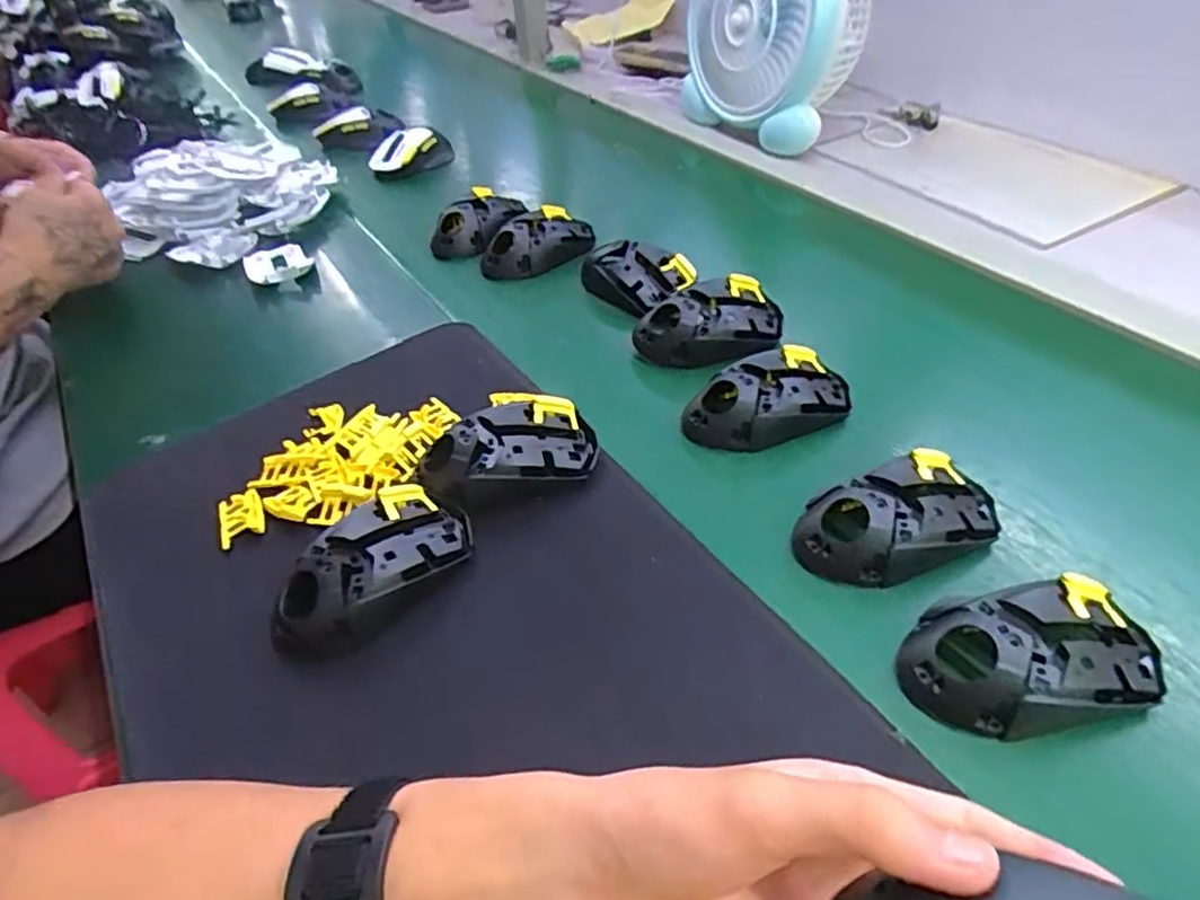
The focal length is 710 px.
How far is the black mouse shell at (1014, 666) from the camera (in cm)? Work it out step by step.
Endpoints: (900, 690), (1149, 634)
True size ≈ 12.2 cm
Size in pixels = sqrt((1149 - 900)^2 + (690 - 634)^2) = 255 px
Distance from the camera = focal length * true size / size in pixels = 710 * 12.2 / 255 = 34.0 cm
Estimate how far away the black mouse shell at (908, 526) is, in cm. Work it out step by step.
Endpoints: (797, 561), (981, 485)
True size ≈ 11.4 cm
Size in pixels = sqrt((981 - 797)^2 + (561 - 485)^2) = 199 px
Distance from the camera = focal length * true size / size in pixels = 710 * 11.4 / 199 = 40.7 cm
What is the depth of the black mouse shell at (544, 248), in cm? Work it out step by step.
Endpoints: (481, 273), (587, 222)
True size ≈ 11.2 cm
Size in pixels = sqrt((587 - 481)^2 + (273 - 222)^2) = 118 px
Distance from the camera = focal length * true size / size in pixels = 710 * 11.2 / 118 = 67.4 cm
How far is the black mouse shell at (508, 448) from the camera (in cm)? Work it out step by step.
Endpoints: (419, 465), (600, 448)
True size ≈ 11.5 cm
Size in pixels = sqrt((600 - 419)^2 + (465 - 448)^2) = 182 px
Distance from the camera = focal length * true size / size in pixels = 710 * 11.5 / 182 = 44.9 cm
